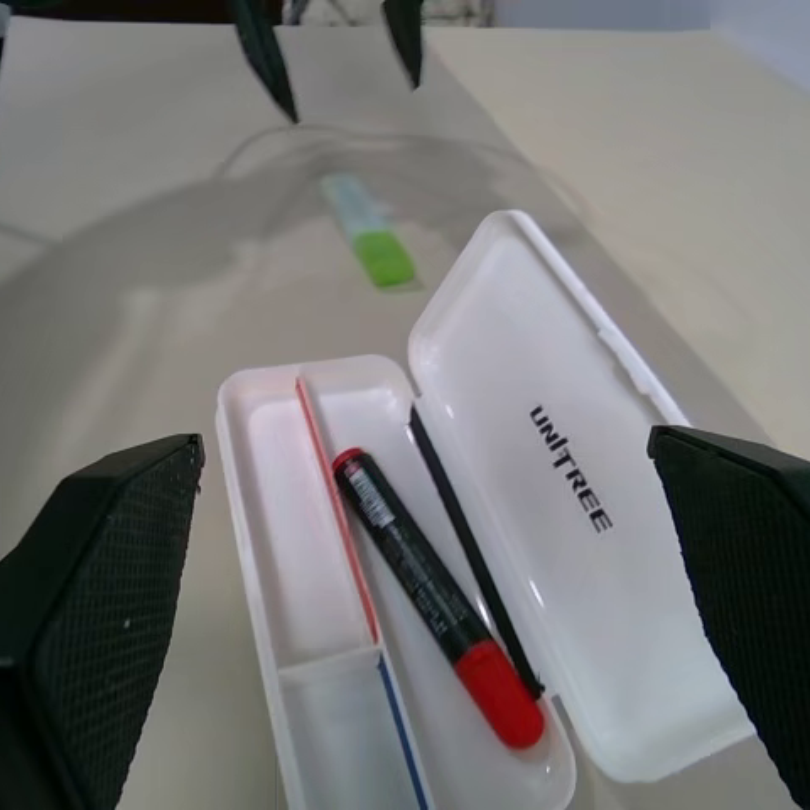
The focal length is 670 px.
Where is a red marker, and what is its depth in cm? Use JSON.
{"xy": [431, 589], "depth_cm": 23.2}
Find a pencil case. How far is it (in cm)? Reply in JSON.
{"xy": [557, 490], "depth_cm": 22.6}
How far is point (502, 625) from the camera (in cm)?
23.3
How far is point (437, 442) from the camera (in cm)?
27.9
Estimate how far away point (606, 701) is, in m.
0.200
